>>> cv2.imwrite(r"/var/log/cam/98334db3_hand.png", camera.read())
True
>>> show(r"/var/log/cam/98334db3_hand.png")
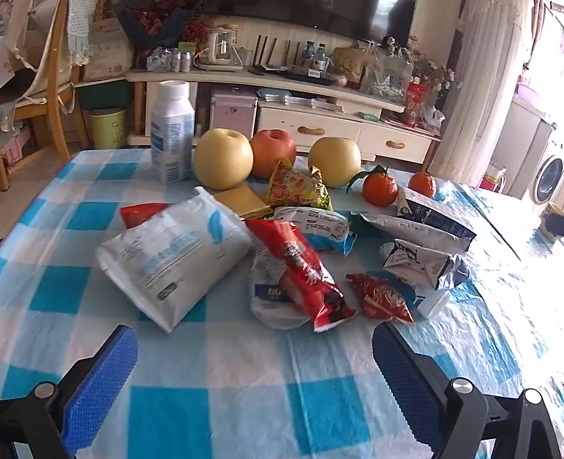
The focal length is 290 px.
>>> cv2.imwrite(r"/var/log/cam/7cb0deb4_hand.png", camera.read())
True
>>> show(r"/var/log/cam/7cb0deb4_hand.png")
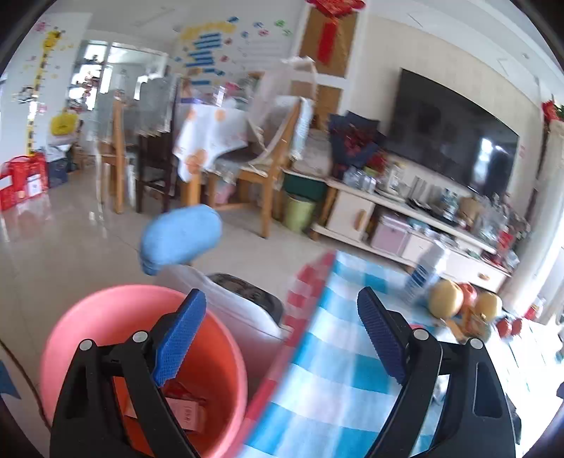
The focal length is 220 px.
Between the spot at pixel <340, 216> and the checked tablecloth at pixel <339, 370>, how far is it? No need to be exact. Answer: The spot at pixel <340, 216> lies at a distance from the checked tablecloth at pixel <339, 370> of about 1236 mm.
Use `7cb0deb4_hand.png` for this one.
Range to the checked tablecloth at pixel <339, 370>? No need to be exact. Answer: Measured from the camera, the checked tablecloth at pixel <339, 370> is 217 mm away.
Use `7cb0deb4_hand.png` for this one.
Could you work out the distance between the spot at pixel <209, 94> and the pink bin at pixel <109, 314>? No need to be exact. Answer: As the crow flies, the spot at pixel <209, 94> to the pink bin at pixel <109, 314> is 1266 mm.
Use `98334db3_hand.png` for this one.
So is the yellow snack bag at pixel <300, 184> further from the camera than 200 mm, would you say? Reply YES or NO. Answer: YES
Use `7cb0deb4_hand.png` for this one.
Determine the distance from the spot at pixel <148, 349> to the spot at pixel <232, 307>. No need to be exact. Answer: Straight-line distance, the spot at pixel <148, 349> to the spot at pixel <232, 307>: 209 mm.
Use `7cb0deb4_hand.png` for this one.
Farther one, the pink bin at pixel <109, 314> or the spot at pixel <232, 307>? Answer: Between the pink bin at pixel <109, 314> and the spot at pixel <232, 307>, the more distant from the lens is the spot at pixel <232, 307>.
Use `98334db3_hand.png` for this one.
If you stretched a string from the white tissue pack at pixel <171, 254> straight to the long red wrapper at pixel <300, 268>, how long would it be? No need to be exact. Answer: A string stretched from the white tissue pack at pixel <171, 254> to the long red wrapper at pixel <300, 268> would measure 106 mm.
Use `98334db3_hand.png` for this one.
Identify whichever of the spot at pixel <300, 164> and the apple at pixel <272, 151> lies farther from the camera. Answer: As for the spot at pixel <300, 164> and the apple at pixel <272, 151>, the farther away is the spot at pixel <300, 164>.
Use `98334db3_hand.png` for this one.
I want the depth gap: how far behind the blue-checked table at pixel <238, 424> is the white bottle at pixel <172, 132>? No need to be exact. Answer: Relative to the blue-checked table at pixel <238, 424>, the white bottle at pixel <172, 132> is further back by 166 mm.
